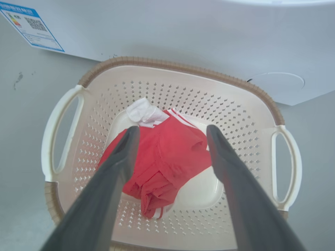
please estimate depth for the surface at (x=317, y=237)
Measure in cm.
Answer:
Approx. 36.8 centimetres
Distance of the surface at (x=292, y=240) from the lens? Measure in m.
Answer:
Approx. 0.048 metres
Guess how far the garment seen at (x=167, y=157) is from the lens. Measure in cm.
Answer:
Approx. 27.5 centimetres
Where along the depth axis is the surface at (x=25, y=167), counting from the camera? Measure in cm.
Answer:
Approx. 34.4 centimetres
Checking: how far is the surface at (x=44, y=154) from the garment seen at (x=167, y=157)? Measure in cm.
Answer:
Approx. 15.8 centimetres
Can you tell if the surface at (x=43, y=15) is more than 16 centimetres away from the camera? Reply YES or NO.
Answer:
YES
